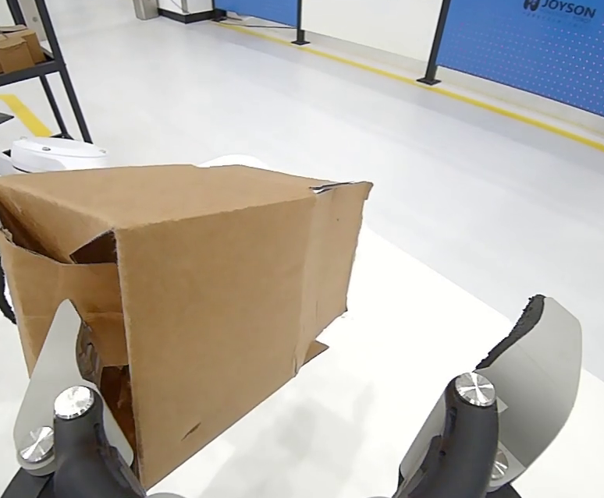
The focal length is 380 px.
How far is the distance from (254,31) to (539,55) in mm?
2674

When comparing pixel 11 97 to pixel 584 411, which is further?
pixel 11 97

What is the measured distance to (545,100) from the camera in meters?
2.487

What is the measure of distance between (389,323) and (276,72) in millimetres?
2903

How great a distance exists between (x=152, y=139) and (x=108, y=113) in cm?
49.4

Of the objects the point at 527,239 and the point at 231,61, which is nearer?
the point at 527,239

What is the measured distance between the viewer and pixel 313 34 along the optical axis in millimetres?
3568

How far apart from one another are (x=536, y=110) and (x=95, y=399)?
3003mm

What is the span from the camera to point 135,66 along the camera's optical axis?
9.686 feet

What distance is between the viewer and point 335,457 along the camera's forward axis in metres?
0.291

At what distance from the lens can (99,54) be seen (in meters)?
3.183

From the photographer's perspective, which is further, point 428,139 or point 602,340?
point 428,139

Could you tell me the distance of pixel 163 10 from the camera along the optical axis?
399.8 cm

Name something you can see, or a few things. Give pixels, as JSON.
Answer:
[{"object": "carton", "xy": [186, 268]}]

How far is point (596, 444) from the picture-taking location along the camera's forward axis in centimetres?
30.4

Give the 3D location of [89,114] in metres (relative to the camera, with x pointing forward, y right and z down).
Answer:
(2.287, -1.328, -0.816)

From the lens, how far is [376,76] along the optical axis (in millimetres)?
2908

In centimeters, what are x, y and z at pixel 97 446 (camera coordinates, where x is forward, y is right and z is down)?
(7.2, -4.3, 4.1)
